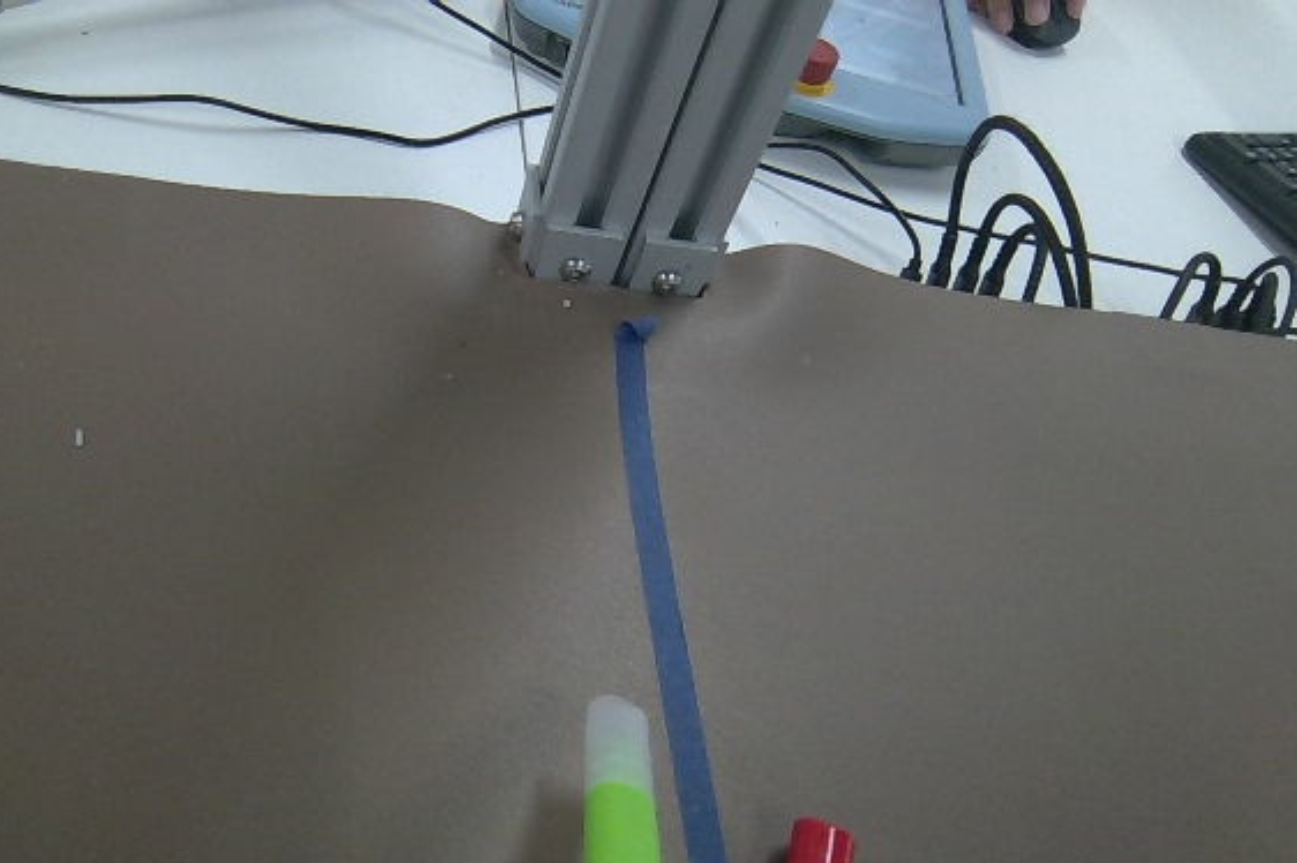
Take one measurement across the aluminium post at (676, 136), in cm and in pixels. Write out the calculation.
True size: about 6.6 cm
Edge pixels: (558, 96), (757, 164)
Size in pixels = sqrt((757 - 558)^2 + (164 - 96)^2) = 210 px
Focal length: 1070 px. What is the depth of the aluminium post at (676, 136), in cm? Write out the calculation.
Depth = focal length * true size / size in pixels = 1070 * 6.6 / 210 = 33.6 cm
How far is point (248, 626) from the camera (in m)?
0.271
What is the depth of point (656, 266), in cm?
36.2
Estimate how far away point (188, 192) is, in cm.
35.3
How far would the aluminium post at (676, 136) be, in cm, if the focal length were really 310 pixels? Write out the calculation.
Depth = focal length * true size / size in pixels = 310 * 6.6 / 210 = 9.7 cm
